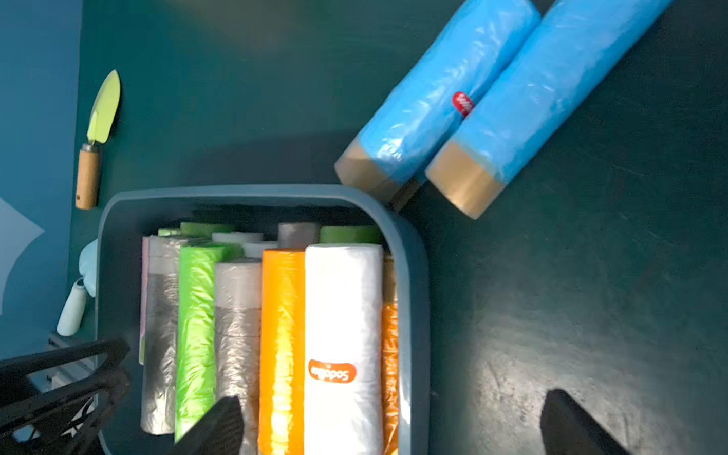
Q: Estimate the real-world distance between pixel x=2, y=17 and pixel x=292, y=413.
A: about 67.3 cm
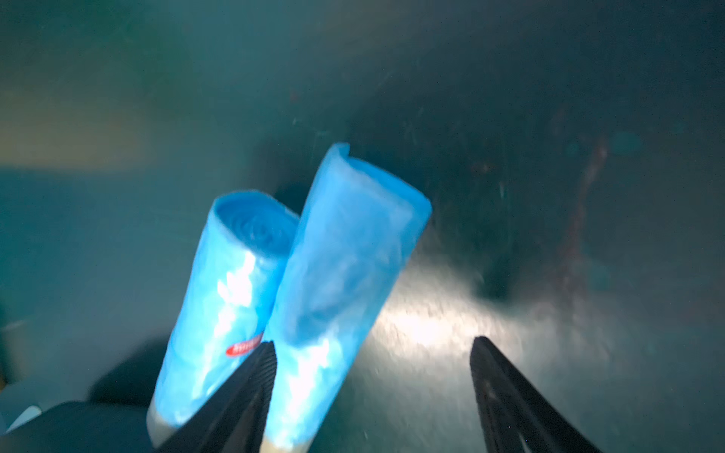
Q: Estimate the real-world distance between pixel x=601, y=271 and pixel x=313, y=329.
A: about 11.0 cm
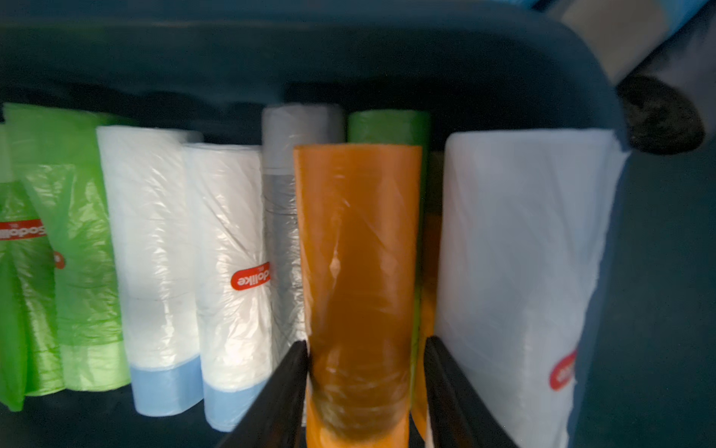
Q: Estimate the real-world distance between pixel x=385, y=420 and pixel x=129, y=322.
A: about 13.9 cm
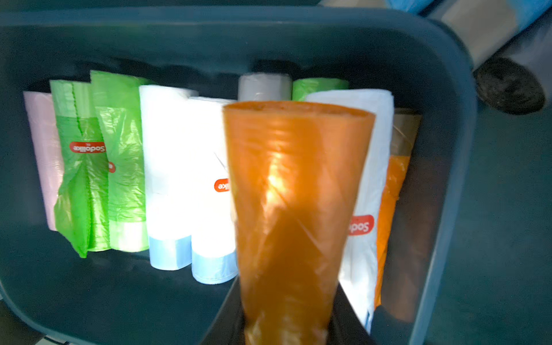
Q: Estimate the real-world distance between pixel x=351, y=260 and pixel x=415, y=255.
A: about 4.9 cm
